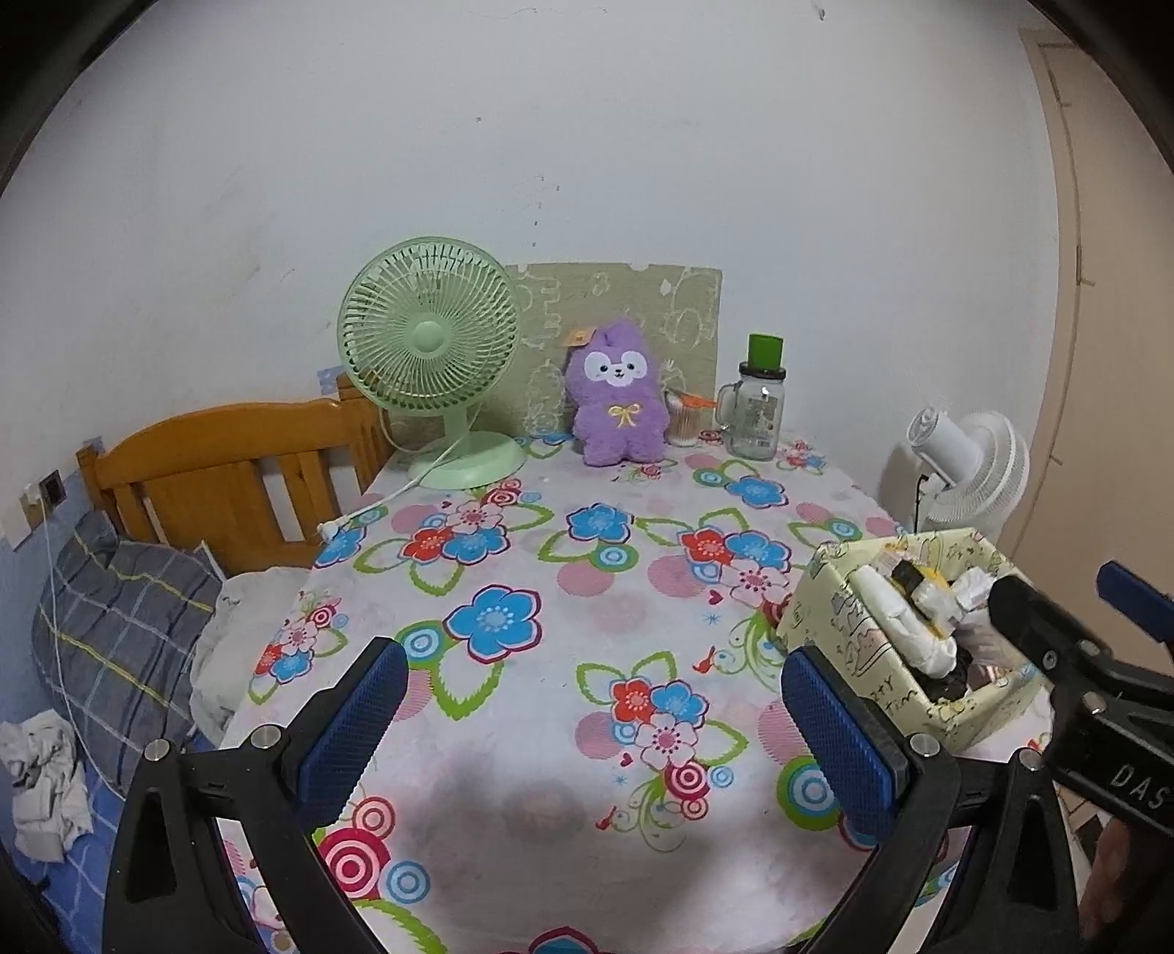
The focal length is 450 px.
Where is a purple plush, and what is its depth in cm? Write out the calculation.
Location: (621, 419)
Opposite edges: (578, 405), (659, 385)
Size in the image = √((659 − 578)² + (405 − 385)²) = 83 px
Physical size ≈ 12.3 cm
Distance from the camera = focal length × physical size ÷ size in the image = 450 × 12.3 ÷ 83 = 66.7 cm
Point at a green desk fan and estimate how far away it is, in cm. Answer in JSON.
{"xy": [430, 312], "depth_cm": 43.6}
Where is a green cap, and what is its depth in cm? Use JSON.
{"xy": [764, 356], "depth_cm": 59.2}
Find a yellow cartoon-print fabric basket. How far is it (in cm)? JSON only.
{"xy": [825, 614], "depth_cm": 26.6}
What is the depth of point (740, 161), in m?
0.547
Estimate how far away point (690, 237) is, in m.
0.615
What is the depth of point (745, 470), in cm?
62.5
